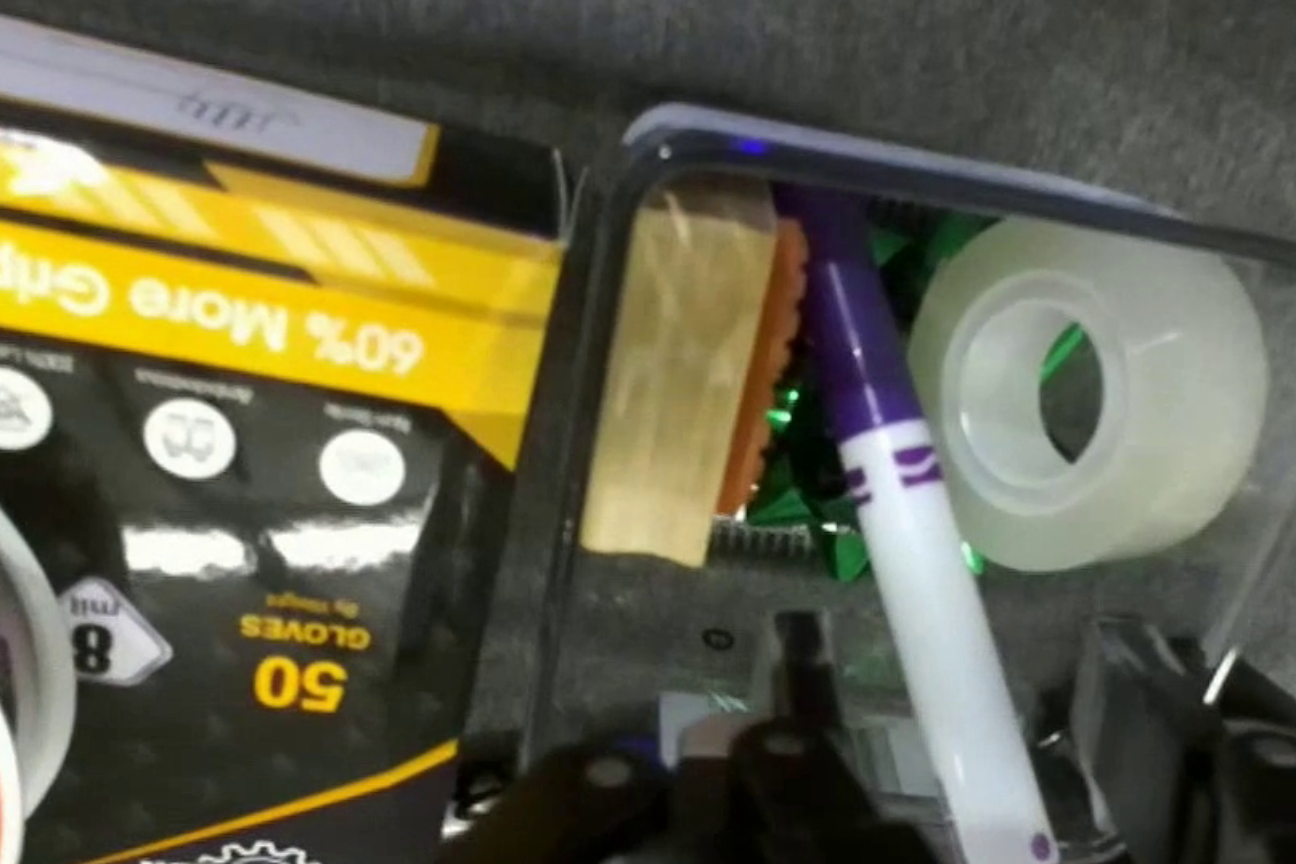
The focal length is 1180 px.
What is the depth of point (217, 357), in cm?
15.0
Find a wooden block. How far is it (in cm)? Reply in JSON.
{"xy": [678, 366], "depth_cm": 16.3}
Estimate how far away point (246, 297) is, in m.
0.148
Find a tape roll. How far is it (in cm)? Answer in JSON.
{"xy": [1097, 391], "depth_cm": 17.8}
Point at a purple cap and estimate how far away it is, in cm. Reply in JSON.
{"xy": [856, 336], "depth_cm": 18.3}
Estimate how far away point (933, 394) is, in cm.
18.9
